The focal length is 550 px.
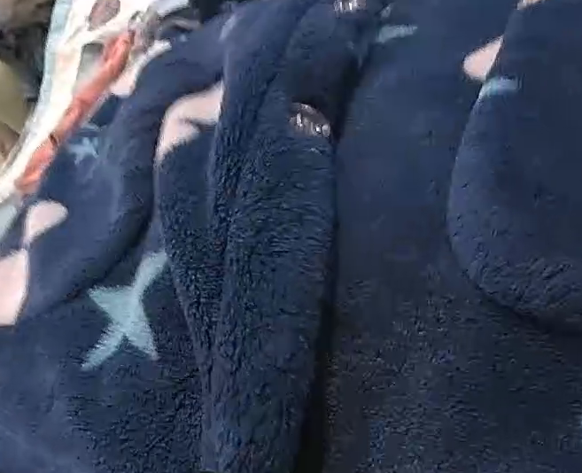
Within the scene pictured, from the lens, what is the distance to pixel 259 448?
104mm

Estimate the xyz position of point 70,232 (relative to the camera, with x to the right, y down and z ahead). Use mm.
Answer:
(-99, -4, 233)

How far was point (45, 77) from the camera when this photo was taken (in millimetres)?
1173

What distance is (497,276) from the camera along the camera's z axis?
111 mm

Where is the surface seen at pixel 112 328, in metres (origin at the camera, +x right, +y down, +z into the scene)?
(-0.060, 0.030, 0.177)

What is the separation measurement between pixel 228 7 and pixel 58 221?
21.3cm

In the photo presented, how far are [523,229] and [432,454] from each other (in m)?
0.053

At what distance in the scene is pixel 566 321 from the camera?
9.6cm

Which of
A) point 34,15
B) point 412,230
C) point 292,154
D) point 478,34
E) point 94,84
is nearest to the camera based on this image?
point 412,230

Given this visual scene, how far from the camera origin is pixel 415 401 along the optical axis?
10.5cm

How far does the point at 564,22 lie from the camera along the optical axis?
158 millimetres

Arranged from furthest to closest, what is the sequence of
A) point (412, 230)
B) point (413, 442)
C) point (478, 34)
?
point (478, 34) → point (412, 230) → point (413, 442)

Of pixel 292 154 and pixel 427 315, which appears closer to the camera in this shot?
pixel 427 315

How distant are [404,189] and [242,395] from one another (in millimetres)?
71

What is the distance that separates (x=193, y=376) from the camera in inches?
5.67

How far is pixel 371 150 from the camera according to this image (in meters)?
0.164

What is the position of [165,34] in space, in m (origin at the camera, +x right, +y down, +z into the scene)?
(-0.097, -0.168, 0.415)

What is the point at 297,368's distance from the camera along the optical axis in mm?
115

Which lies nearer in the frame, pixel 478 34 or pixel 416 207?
pixel 416 207

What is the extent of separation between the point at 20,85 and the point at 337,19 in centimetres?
127.6

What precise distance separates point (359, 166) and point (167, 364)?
0.081m

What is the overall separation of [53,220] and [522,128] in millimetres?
214
